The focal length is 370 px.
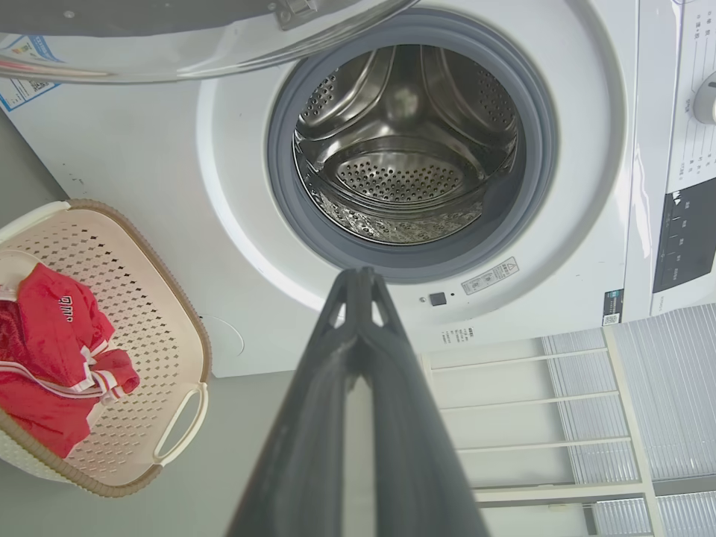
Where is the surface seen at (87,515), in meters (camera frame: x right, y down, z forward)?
(-0.360, 0.330, 0.483)

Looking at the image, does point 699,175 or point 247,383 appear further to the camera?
point 247,383

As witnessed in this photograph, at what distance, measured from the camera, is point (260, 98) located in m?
0.418

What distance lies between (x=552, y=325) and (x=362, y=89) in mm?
566

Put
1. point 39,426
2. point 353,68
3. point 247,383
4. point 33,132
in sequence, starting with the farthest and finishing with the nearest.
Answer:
point 247,383 > point 353,68 > point 33,132 > point 39,426

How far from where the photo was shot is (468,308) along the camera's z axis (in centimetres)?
55.7

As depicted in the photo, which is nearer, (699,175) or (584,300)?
(699,175)

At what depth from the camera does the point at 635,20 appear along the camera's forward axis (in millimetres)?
319

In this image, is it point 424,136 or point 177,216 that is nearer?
point 177,216

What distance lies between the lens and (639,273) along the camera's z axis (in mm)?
478

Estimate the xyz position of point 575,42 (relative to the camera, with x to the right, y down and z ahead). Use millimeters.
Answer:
(214, -224, 345)

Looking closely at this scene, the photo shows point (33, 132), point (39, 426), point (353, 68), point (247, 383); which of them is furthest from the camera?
point (247, 383)

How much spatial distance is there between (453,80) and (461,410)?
1751 mm

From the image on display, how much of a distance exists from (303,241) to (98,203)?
24.6cm

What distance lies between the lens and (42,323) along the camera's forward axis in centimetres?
40.5

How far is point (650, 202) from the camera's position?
422 millimetres

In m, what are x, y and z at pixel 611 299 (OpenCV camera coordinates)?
(0.355, 0.044, 0.505)

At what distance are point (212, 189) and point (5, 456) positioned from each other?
13.76 inches

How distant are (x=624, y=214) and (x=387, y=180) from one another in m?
0.509

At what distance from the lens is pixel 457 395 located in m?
2.021

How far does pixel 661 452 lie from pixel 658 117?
1.735 metres

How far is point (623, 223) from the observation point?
1.440 ft

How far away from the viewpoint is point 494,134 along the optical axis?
28.49 inches
